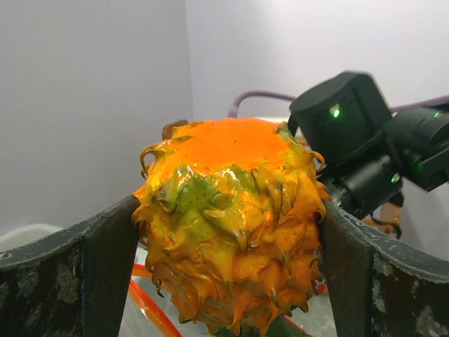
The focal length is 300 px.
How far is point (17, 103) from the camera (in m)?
0.54
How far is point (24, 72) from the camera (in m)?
0.54
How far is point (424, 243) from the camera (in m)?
0.69
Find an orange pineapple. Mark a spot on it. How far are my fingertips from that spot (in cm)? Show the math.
Where the fingertips would meet: at (230, 206), depth ≈ 14.9 cm
Orange pineapple: at (226, 168), depth ≈ 11.8 cm
Forward = object depth - fingertip depth = 11.8 - 14.9 = -3.1 cm
Right of the fingertips ≈ 0.0 cm
Down from the fingertips ≈ -1.8 cm
Straight-line distance = √(forward² + right² + down²) = √((-3.1)² + 0.0² + (-1.8)²) = 3.6 cm
